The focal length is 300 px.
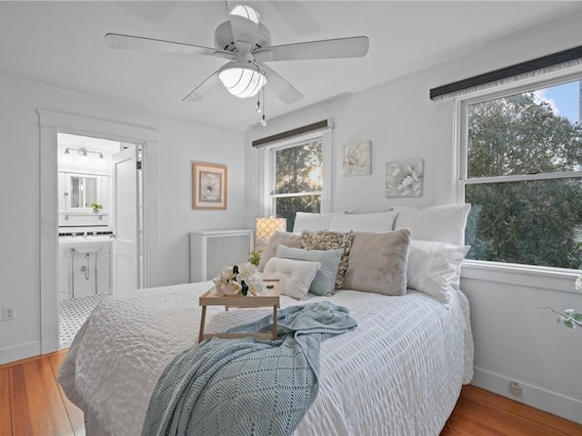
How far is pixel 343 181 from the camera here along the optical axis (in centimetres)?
306

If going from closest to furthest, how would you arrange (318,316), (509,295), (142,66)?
(318,316) < (509,295) < (142,66)

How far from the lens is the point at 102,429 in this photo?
52.5 inches

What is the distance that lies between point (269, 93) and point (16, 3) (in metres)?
1.87

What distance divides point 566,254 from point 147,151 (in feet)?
12.5

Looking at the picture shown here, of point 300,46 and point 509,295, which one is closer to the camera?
point 300,46

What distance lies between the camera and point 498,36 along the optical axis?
206 cm

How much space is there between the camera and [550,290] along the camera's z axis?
189 centimetres

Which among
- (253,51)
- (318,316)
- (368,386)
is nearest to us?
(368,386)

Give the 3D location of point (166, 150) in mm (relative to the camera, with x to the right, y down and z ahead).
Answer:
(-1475, -794, 3587)

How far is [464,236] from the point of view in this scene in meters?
2.27

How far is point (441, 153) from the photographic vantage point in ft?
7.82

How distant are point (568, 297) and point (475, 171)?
3.22ft

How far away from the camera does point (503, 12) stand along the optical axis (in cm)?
182

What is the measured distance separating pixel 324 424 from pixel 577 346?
184cm

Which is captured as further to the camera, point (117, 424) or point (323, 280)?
point (323, 280)

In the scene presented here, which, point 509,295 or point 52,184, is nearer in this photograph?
point 509,295

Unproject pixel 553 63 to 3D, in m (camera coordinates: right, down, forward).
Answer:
(1.60, -0.94, 1.87)

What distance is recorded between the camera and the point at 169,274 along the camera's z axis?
3617mm

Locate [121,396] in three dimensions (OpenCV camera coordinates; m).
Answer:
(-0.64, 0.67, 1.14)

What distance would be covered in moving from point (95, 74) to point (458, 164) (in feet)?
9.98

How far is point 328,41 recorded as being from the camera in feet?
4.85

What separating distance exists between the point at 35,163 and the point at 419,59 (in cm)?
340
